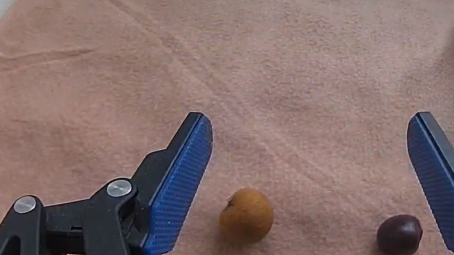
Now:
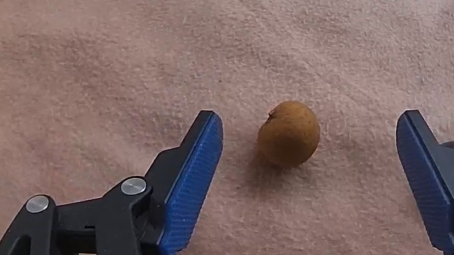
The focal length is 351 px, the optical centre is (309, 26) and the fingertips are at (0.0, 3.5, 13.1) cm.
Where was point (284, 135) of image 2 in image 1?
[240, 221]
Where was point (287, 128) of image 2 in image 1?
[243, 216]
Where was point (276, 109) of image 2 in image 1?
[234, 196]
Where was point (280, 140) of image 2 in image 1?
[236, 225]
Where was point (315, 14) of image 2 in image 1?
[278, 92]
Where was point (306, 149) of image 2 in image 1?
[261, 232]
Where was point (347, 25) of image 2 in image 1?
[308, 101]
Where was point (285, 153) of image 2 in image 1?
[242, 235]
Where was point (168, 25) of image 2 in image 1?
[141, 111]
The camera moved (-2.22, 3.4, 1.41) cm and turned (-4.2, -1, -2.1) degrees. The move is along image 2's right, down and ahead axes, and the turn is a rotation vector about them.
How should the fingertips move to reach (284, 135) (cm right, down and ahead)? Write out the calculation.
Match in image 1: (240, 221)
Lens distortion: too large to triangulate
Estimated depth: about 13.2 cm
Right of the camera: about -1.0 cm
Down from the camera: about 4.3 cm
From the fingertips = (right, down, depth) - fingertips = (-1.0, 4.3, 13.2) - (0.0, 3.5, 13.1) = (-1.0, 0.8, 0.1) cm
Between the fingers? yes
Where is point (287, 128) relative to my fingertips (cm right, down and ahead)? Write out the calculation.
Match in image 1: (243, 216)
Lens distortion: too large to triangulate
Estimated depth: about 13.3 cm
Right of the camera: about -0.9 cm
Down from the camera: about 4.0 cm
From the fingertips = (right, down, depth) - fingertips = (-0.9, 4.0, 13.3) - (0.0, 3.5, 13.1) = (-0.9, 0.5, 0.2) cm
Between the fingers? yes
